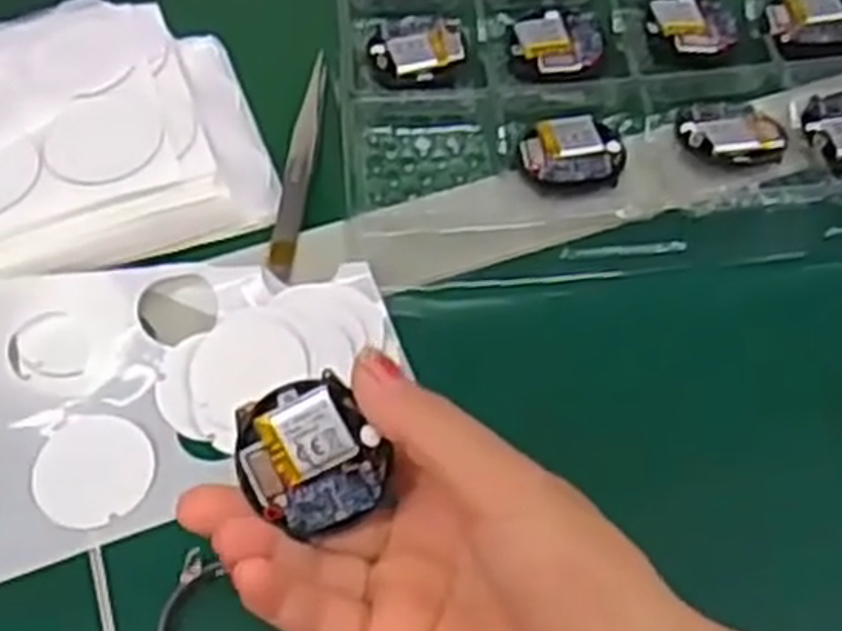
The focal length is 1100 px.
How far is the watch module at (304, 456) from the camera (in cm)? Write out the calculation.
Opposite edges: (272, 390), (350, 527)
True size across the view ≈ 4.4 cm
Size in pixels = sqrt((350 - 272)^2 + (527 - 390)^2) = 158 px
Distance = focal length * true size / size in pixels = 1100 * 4.4 / 158 = 30.6 cm
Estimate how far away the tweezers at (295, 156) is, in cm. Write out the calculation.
Opposite edges: (322, 53), (275, 287)
True size across the view ≈ 9.8 cm
Size in pixels = sqrt((322 - 275)^2 + (287 - 53)^2) = 239 px
Distance = focal length * true size / size in pixels = 1100 * 9.8 / 239 = 45.1 cm
